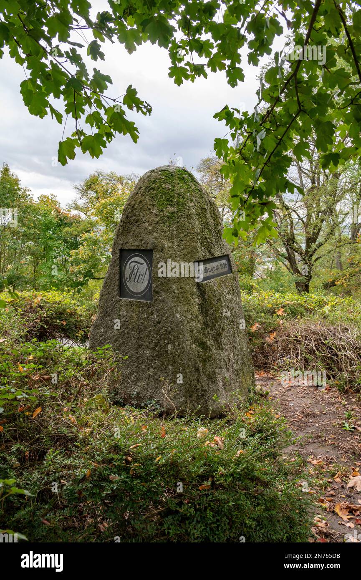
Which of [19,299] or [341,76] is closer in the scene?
[341,76]

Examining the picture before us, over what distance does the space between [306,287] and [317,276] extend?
27.5 inches

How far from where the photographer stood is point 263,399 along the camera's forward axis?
4.20m

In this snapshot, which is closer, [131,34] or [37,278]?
[131,34]

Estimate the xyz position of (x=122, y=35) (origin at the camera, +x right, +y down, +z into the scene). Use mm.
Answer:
(-400, -1746, 2354)

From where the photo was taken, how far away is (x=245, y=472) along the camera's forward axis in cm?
244

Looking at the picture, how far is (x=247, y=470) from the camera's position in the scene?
8.02 feet

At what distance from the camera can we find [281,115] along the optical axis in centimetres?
266

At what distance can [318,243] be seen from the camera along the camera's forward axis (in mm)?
14344

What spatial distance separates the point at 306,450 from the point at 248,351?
5.07ft

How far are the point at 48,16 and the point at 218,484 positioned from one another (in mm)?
3369

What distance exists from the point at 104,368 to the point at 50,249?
20.4m

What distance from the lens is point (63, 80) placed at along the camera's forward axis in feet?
7.09

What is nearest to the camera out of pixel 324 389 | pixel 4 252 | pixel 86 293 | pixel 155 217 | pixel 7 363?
pixel 7 363

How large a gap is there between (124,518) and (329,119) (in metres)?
3.24

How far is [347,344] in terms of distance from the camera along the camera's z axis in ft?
19.4

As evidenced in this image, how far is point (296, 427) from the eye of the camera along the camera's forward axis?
474 centimetres

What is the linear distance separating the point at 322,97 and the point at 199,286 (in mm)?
2517

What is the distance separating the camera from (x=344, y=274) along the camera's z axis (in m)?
13.8

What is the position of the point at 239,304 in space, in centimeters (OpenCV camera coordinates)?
(89, 22, 519)

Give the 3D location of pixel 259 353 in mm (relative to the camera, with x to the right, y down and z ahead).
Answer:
(1619, 1306, 7047)

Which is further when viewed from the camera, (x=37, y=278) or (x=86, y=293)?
(x=37, y=278)

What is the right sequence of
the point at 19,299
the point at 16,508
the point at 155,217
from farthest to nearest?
the point at 19,299 > the point at 155,217 > the point at 16,508
